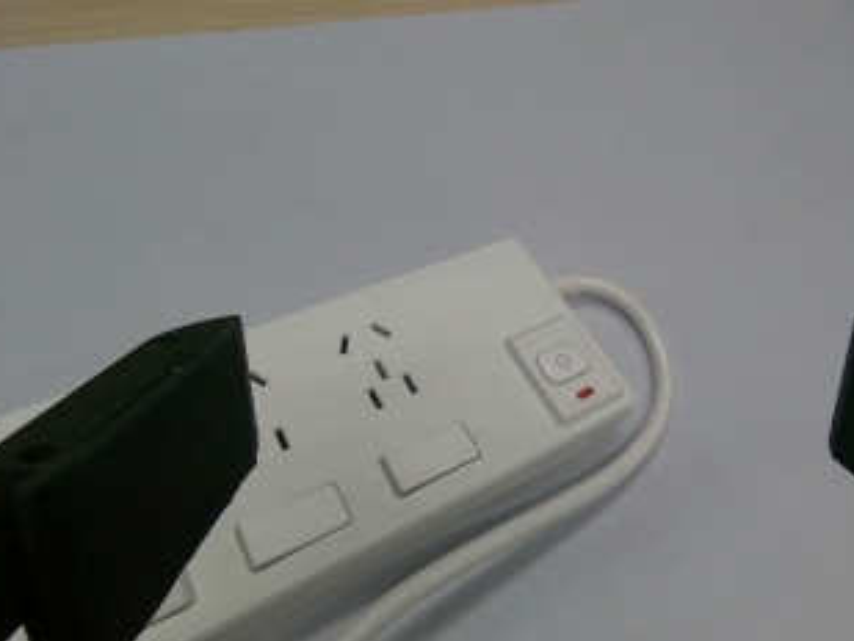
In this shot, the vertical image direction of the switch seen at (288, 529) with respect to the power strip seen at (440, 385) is down.
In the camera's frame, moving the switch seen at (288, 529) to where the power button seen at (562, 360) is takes 3.2 inches to the right, 1.8 inches up and 1.8 inches forward.
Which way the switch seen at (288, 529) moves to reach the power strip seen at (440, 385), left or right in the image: right.
